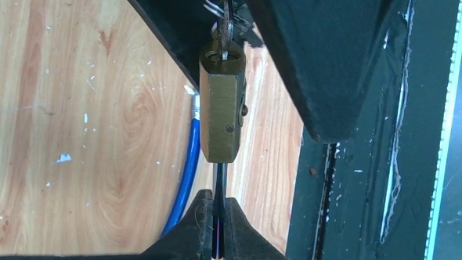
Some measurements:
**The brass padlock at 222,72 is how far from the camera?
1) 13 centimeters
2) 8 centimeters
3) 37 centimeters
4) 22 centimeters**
2) 8 centimeters

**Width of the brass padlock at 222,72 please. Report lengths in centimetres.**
1 centimeter.

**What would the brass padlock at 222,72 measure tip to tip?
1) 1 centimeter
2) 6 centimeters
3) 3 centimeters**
3) 3 centimeters

